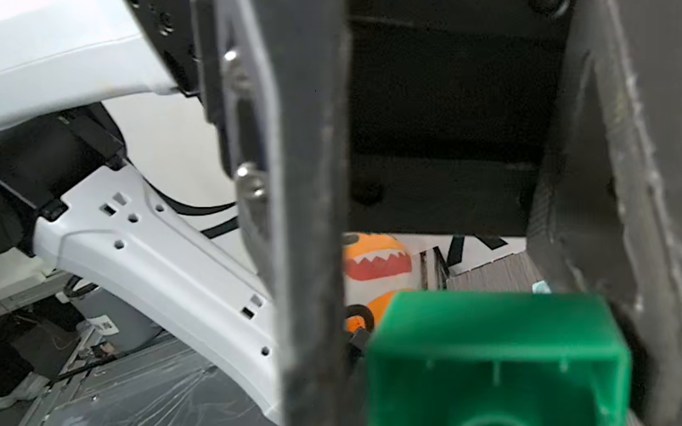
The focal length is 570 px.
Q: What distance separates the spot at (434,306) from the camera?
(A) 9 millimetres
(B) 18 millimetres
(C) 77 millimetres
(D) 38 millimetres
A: (C) 77 millimetres
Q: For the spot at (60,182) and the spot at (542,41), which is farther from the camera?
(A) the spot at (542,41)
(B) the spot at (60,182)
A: (B) the spot at (60,182)
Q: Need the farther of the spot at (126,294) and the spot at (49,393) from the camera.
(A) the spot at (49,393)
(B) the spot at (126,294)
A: (A) the spot at (49,393)
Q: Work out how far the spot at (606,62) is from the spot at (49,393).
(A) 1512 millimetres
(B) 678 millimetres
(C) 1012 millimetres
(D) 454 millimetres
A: (C) 1012 millimetres
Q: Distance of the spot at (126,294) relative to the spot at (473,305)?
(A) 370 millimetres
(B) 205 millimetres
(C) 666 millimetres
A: (A) 370 millimetres
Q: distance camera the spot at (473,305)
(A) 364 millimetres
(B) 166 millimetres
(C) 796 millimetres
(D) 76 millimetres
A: (D) 76 millimetres
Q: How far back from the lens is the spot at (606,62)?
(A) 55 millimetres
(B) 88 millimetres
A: (B) 88 millimetres
